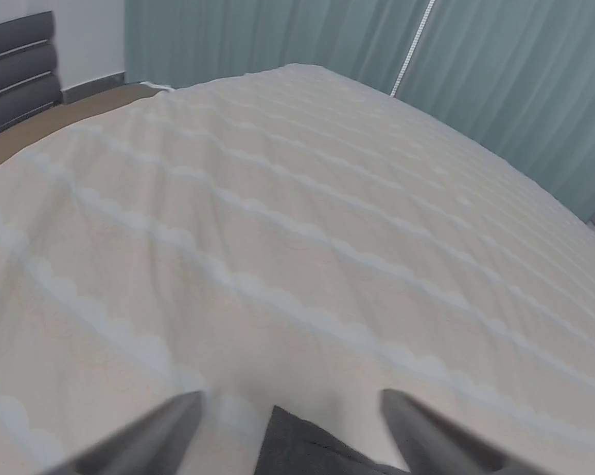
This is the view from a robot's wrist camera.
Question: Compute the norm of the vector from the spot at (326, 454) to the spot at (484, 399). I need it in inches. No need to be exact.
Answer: 5

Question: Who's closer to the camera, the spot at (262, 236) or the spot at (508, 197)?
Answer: spot at (262, 236)

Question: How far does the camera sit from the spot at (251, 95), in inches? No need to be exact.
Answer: 18

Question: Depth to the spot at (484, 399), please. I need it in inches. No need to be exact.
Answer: 6

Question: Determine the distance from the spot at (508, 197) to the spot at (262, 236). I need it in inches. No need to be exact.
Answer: 23

